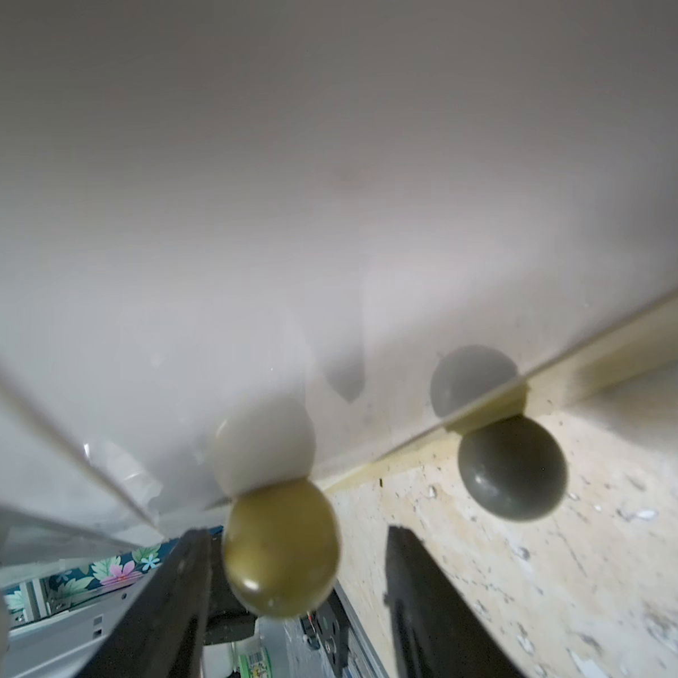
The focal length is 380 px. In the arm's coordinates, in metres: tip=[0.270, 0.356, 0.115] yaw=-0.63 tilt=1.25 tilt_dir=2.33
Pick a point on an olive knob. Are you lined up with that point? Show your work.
Olive knob: at (281, 546)
Where the gripper would land, going straight down: (474, 496)
Offset right in the image ≈ 0.008 m (measured parallel to the ground, though from here the point appears left of the landing spot)
Offset up in the image ≈ 0.008 m (measured parallel to the ground, though from here the point appears below the landing spot)
Image right, in the arm's axes = (cos(yaw), sin(yaw)) = (cos(-0.63), sin(-0.63)) = (0.808, -0.589)
Image up, in the arm's axes = (-sin(yaw), cos(yaw)) = (0.589, 0.808)
Move = offset right × image right + offset up × image up = 0.008 × (0.808, -0.589) + 0.008 × (0.589, 0.808) = (0.011, 0.002) m
Target = tip + move = (0.270, 0.356) + (0.011, 0.002) = (0.281, 0.358) m
Distance to move = √(0.011² + 0.002²) = 0.011 m
Lined up (within 0.02 m)? 0.011 < 0.02, so yes
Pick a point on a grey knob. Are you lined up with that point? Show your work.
Grey knob: at (512, 470)
Where the gripper would land, going straight down: (474, 496)
Offset right in the image ≈ 0.007 m
Offset up in the image ≈ 0.013 m
Image right, in the arm's axes = (cos(yaw), sin(yaw)) = (cos(-0.63), sin(-0.63)) = (0.808, -0.589)
Image up, in the arm's axes = (-sin(yaw), cos(yaw)) = (0.589, 0.808)
Move = offset right × image right + offset up × image up = 0.007 × (0.808, -0.589) + 0.013 × (0.589, 0.808) = (0.013, 0.006) m
Target = tip + move = (0.270, 0.356) + (0.013, 0.006) = (0.283, 0.362) m
Distance to move = √(0.013² + 0.006²) = 0.014 m
Lined up (within 0.02 m)? 0.014 < 0.02, so yes
